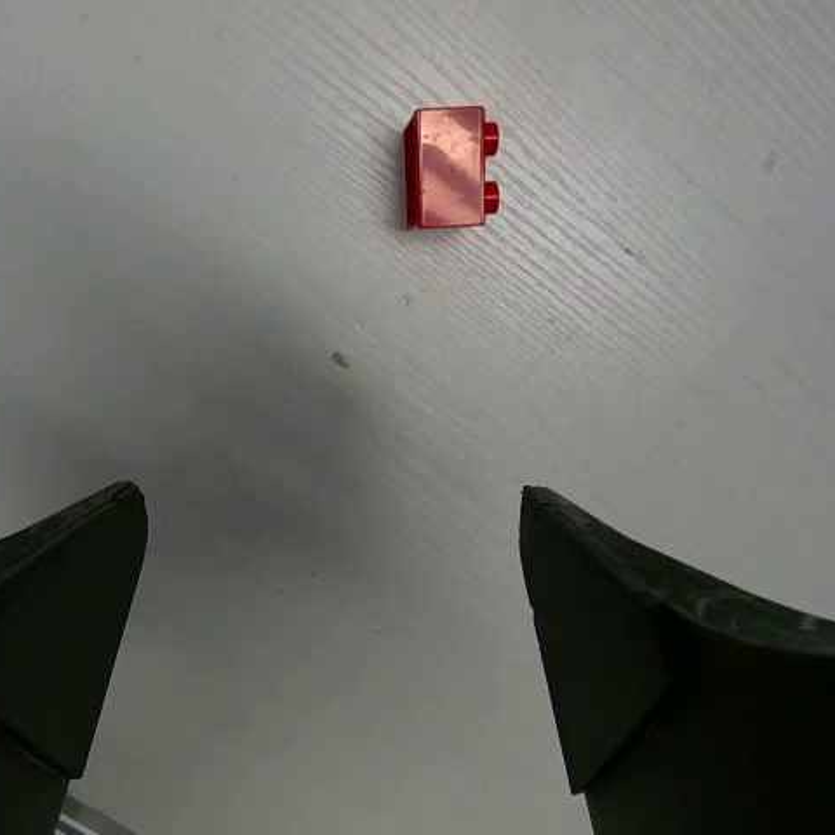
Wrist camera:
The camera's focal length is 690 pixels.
Q: Left of the end effector or right of it, where's the red lego?
A: right
Q: How much more forward travel do the fingers need to be level with the red lego?
A: 10 cm
